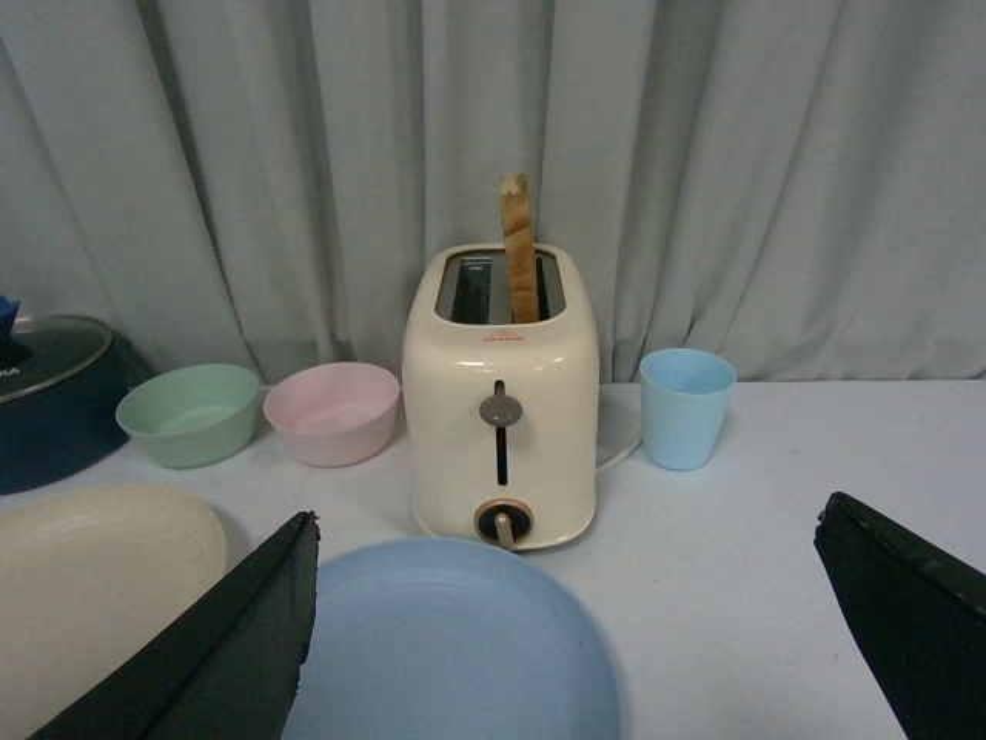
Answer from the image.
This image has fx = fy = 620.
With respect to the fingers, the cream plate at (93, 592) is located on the left.
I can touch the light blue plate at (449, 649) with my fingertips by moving 3.5 centimeters left, 25.2 centimeters down and 15.7 centimeters forward.
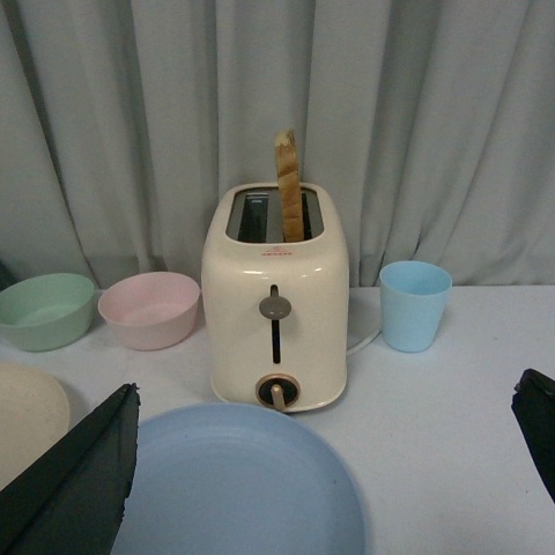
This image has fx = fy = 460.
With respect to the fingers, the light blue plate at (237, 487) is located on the left.
